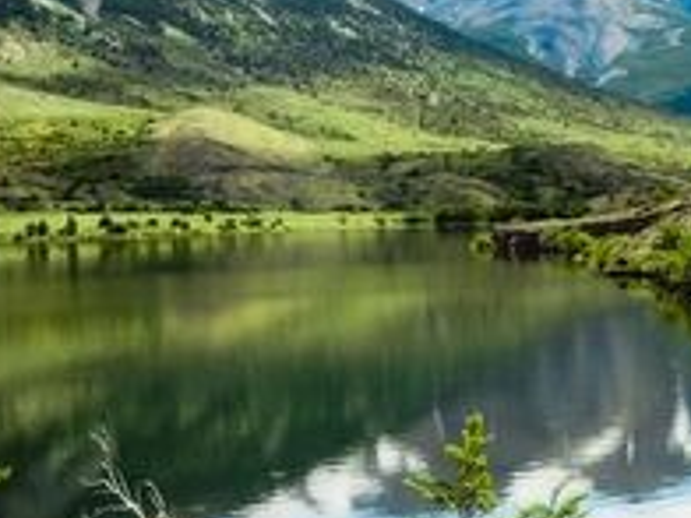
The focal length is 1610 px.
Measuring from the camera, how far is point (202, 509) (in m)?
74.0

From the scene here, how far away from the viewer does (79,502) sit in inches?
2992

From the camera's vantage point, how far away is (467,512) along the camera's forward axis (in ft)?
133

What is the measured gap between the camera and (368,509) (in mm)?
73947

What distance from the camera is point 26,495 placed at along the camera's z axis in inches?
3028
